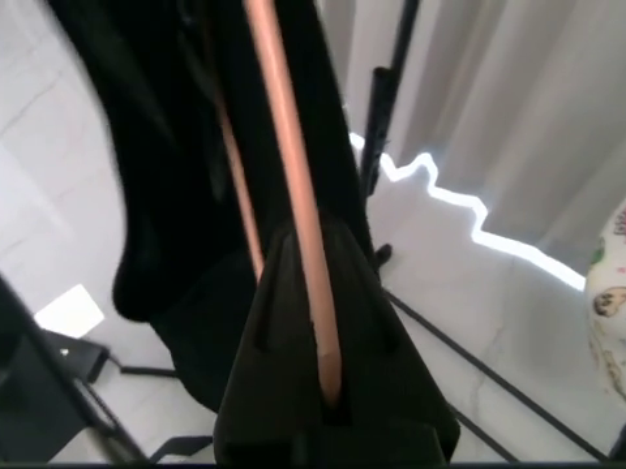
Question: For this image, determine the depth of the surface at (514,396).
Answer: It's 1.122m away.

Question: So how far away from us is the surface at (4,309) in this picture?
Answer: 0.358m.

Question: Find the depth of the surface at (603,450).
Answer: Approximately 1.056m.

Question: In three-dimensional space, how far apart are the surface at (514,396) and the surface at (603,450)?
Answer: Around 0.210m.

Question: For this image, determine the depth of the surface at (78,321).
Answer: Its depth is about 1.215m.

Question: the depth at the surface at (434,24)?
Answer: Estimated at 1.084m.

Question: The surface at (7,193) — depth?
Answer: Depth: 1.474m.

